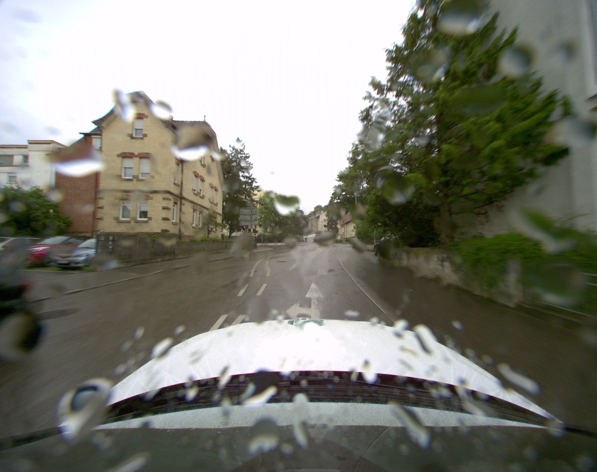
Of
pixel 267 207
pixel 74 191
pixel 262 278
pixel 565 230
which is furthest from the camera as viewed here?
pixel 267 207

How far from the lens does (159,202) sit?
16.2 m

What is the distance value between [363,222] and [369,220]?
459mm

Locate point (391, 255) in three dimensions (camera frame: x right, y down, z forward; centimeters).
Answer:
(451, 104, 1133)

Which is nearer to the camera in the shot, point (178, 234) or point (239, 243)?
point (178, 234)

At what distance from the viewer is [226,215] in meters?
30.4

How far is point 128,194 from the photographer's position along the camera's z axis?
16.1 meters

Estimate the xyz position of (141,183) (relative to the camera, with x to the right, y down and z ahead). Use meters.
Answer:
(-11.76, -3.68, 16.25)

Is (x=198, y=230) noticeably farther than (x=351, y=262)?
Yes

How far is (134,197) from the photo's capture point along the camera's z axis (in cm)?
1615

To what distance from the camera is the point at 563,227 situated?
4.99 m

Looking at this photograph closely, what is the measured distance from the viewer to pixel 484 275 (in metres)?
4.94

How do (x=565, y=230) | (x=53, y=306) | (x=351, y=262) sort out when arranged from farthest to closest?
1. (x=351, y=262)
2. (x=565, y=230)
3. (x=53, y=306)

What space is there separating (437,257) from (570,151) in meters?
3.69

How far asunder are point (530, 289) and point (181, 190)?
20249 mm

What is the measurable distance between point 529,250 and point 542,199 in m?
2.27

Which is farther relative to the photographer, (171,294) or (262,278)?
(262,278)

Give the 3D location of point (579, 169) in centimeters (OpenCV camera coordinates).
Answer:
(577, -135, 466)

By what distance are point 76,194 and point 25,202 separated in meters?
2.90

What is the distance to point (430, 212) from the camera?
8.48 metres

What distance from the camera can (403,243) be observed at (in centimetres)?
1141

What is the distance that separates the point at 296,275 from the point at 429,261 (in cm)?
479

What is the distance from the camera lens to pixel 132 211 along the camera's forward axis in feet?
52.8
